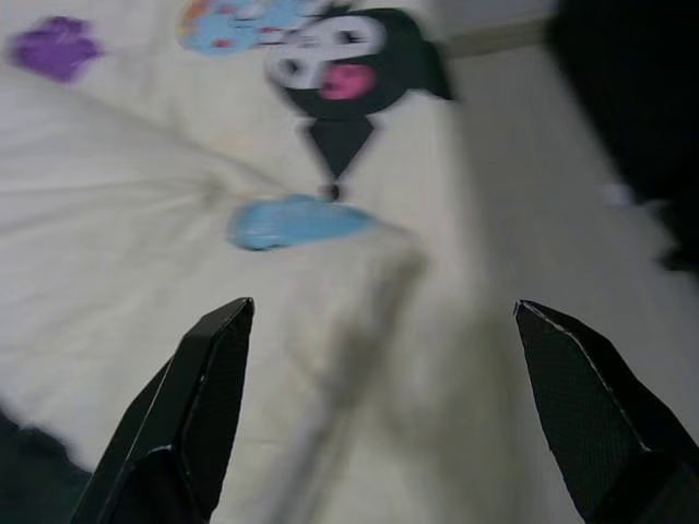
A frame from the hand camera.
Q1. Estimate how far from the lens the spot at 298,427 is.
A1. ~0.205 meters

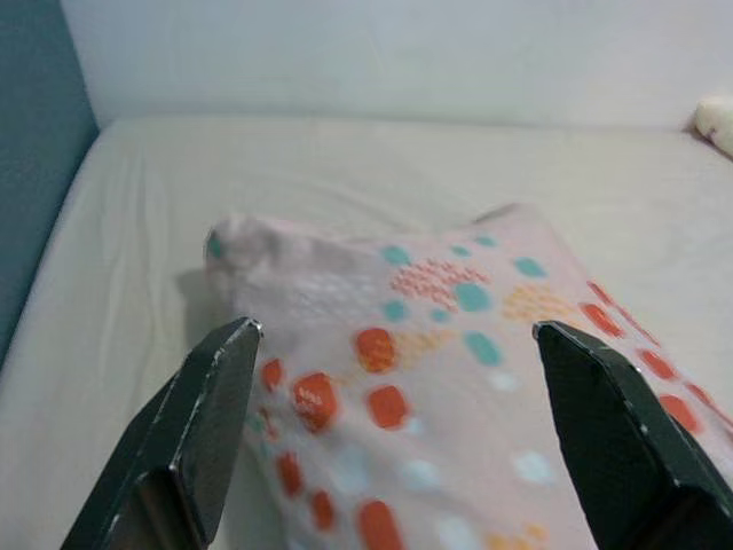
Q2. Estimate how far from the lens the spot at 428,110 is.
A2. ~0.905 meters

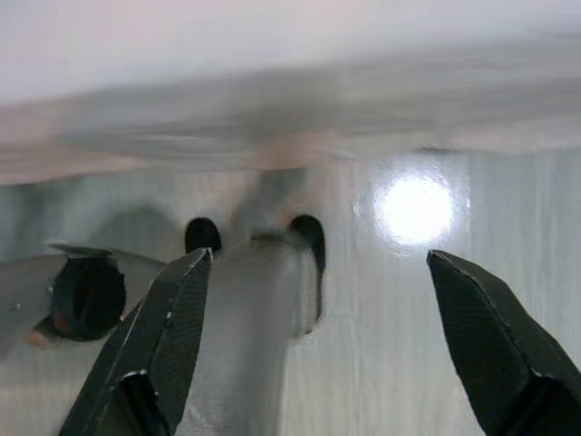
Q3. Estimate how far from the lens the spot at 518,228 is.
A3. ~0.573 meters

